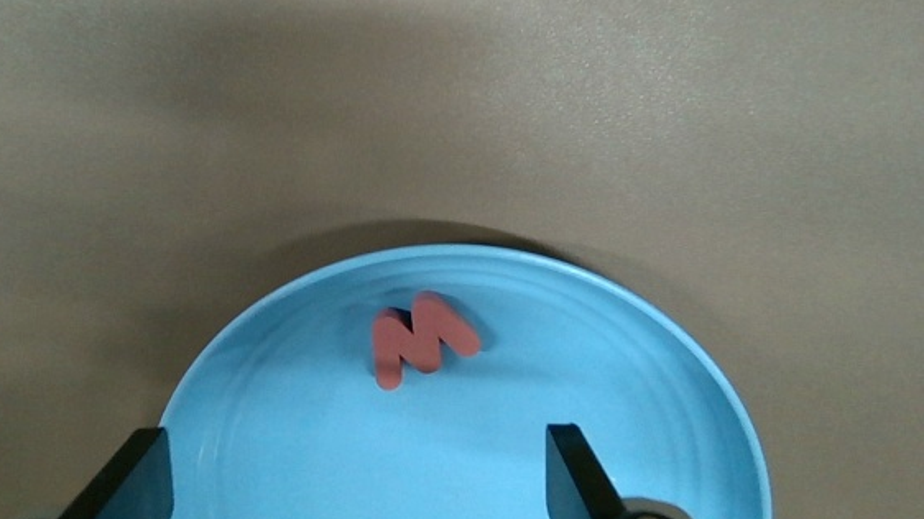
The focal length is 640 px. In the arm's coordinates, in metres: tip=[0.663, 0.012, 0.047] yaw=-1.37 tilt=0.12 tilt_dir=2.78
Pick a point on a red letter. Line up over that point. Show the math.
Red letter: at (421, 342)
Going straight down, the gripper lands at: (375, 358)
Gap right in the image ≈ 0.016 m
Gap up in the image ≈ 0.006 m
Image right, in the arm's axes = (cos(yaw), sin(yaw)) = (cos(-1.37), sin(-1.37)) = (0.199, -0.980)
Image up, in the arm's axes = (-sin(yaw), cos(yaw)) = (0.980, 0.199)
Move = gap right × image right + gap up × image up = 0.016 × (0.199, -0.980) + 0.006 × (0.980, 0.199) = (0.009, -0.014) m
New position = tip + move = (0.663, 0.012) + (0.009, -0.014) = (0.672, -0.002) m
Length of the move = √(0.009² + (-0.014)²) = 0.017 m
Lined up before moving (within 0.02 m)? 0.017 < 0.02, so yes
